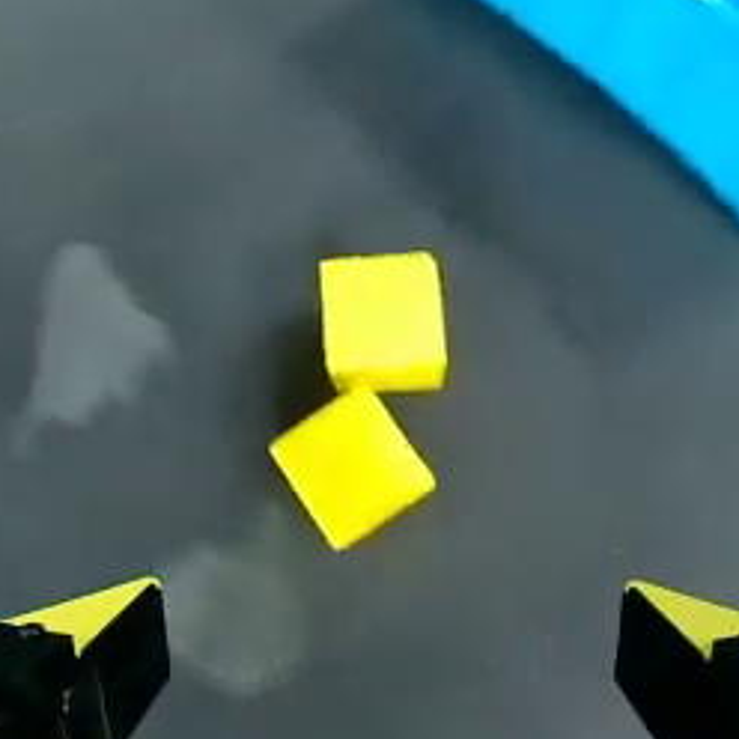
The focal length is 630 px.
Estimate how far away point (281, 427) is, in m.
0.187
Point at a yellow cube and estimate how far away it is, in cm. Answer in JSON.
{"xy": [350, 466], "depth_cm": 15.3}
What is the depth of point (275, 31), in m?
0.231
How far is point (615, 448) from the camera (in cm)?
18.7
